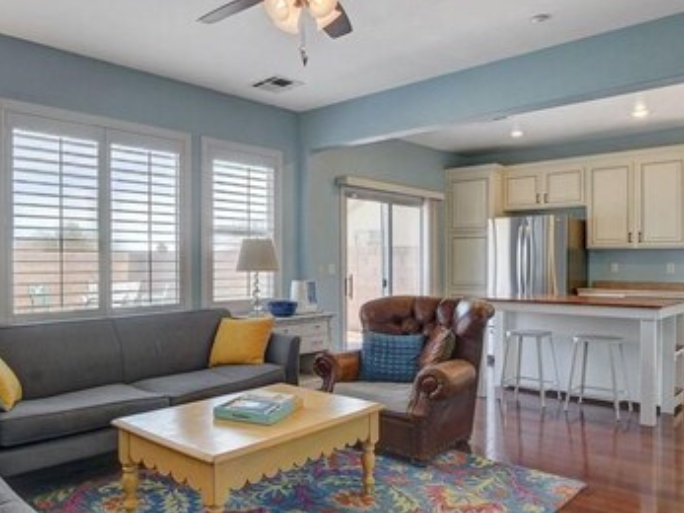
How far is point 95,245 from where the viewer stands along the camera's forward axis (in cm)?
410

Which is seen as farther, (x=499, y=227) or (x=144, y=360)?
(x=499, y=227)

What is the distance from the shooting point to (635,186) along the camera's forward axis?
7217 millimetres

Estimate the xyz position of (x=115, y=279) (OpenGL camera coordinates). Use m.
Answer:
(-1.73, -0.17, -4.24)

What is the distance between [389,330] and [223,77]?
2412mm

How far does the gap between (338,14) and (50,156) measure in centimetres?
236

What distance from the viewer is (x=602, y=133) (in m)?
7.43

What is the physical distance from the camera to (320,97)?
5454 millimetres

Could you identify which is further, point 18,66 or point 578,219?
point 578,219

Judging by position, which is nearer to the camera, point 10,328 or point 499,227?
point 10,328

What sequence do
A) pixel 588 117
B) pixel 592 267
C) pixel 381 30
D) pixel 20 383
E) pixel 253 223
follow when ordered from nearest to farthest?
pixel 20 383
pixel 381 30
pixel 253 223
pixel 588 117
pixel 592 267

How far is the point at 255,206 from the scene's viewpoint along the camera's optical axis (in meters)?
5.45

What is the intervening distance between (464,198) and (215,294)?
13.9 feet

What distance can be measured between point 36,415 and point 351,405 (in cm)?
167

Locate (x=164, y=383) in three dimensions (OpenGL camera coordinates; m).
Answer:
(-1.19, -0.85, -3.73)

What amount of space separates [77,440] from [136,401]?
1.34 ft

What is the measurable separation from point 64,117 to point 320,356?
248 cm

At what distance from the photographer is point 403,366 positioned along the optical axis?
414cm

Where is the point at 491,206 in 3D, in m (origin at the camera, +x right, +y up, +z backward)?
(1.85, 0.63, -7.92)

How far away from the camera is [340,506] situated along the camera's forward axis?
2.98 metres

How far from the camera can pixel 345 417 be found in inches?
114

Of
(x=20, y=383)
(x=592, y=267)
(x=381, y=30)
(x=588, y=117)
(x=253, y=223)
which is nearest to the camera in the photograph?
(x=20, y=383)

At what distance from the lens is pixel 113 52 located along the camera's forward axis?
402 centimetres
